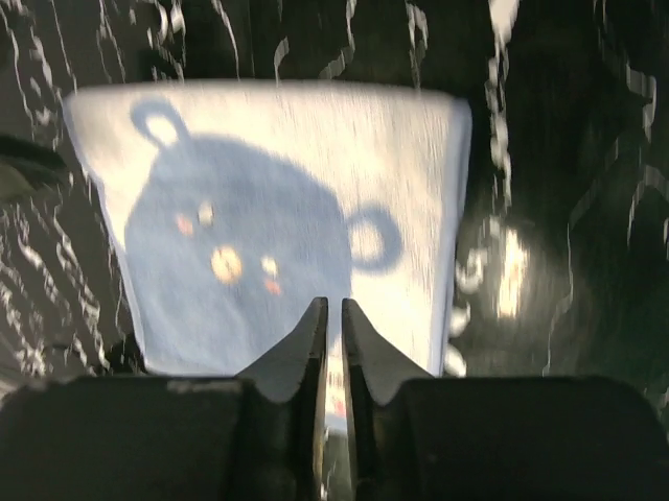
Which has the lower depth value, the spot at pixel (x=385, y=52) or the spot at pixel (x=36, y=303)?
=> The spot at pixel (x=385, y=52)
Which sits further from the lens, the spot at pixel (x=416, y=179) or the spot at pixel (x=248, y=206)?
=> The spot at pixel (x=248, y=206)
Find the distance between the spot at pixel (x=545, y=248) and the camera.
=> 197 mm
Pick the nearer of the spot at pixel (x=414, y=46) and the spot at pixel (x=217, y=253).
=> The spot at pixel (x=414, y=46)
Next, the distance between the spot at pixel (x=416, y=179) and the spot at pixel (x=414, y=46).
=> 61 mm
